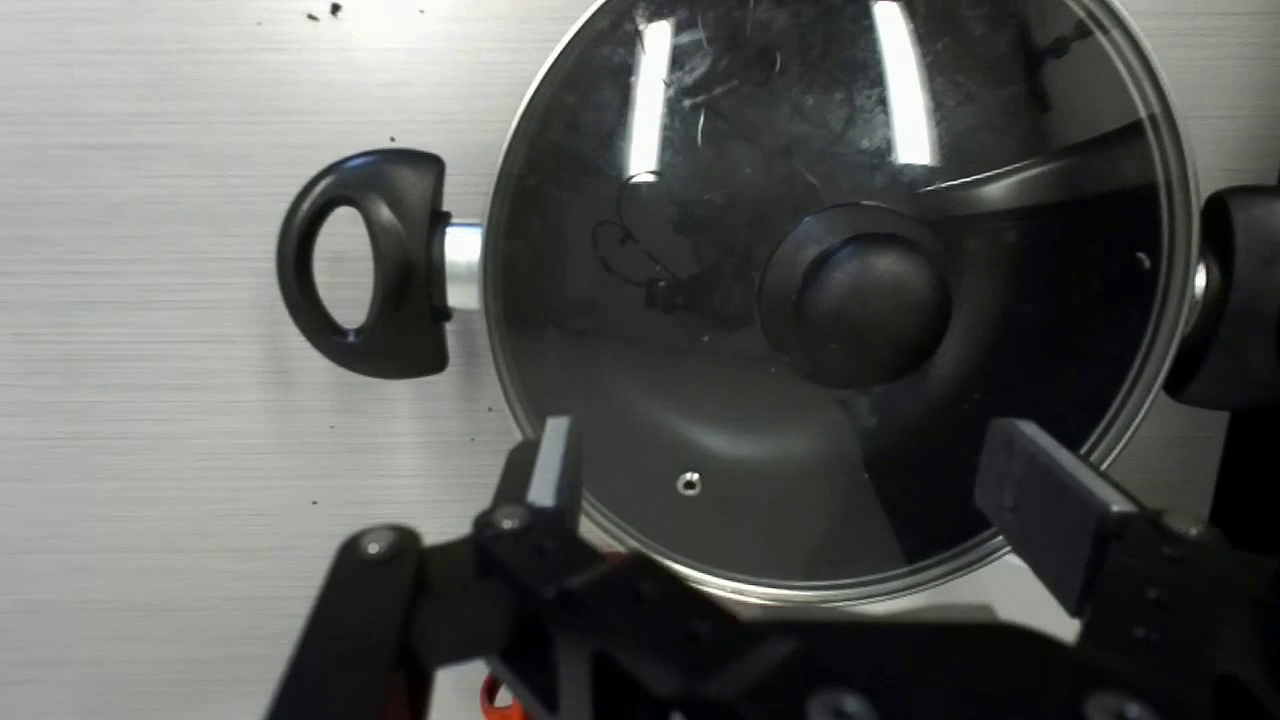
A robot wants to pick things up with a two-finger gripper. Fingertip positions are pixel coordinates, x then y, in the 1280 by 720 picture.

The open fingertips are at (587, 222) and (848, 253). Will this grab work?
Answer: No

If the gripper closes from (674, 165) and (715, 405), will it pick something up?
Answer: No

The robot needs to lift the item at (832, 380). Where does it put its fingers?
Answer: [[723, 241], [961, 300]]

